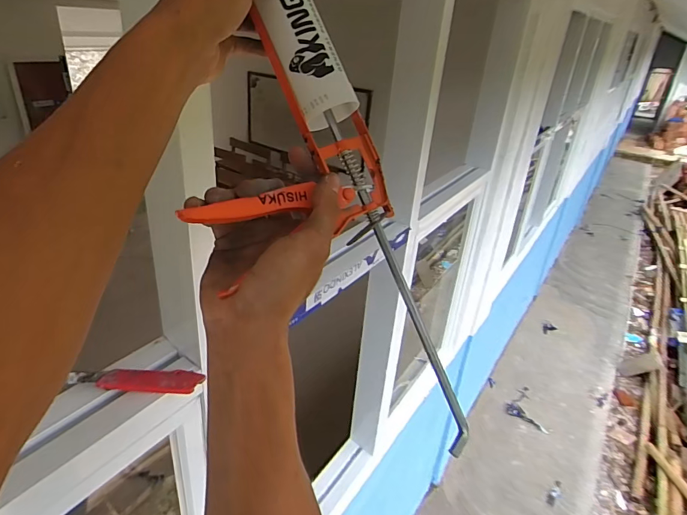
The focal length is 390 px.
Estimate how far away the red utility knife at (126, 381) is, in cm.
53.6
